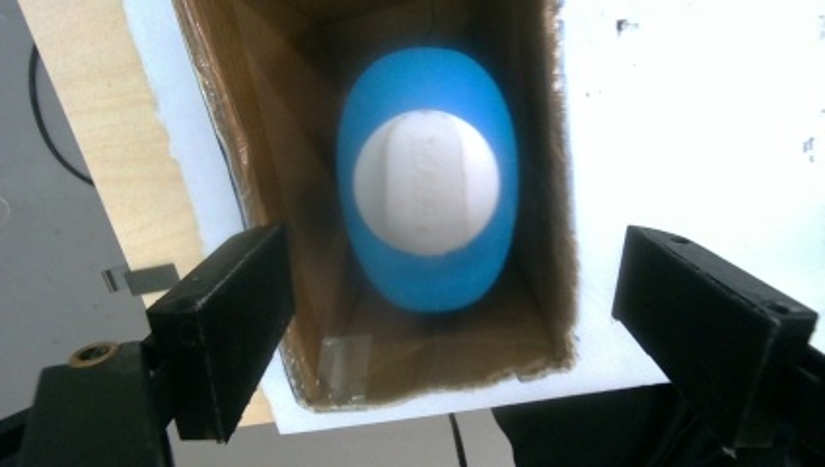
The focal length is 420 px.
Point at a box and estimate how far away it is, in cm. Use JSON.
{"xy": [283, 53], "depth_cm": 17.6}
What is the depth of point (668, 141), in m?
0.270
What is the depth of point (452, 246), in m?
0.124
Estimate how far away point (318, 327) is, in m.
0.166
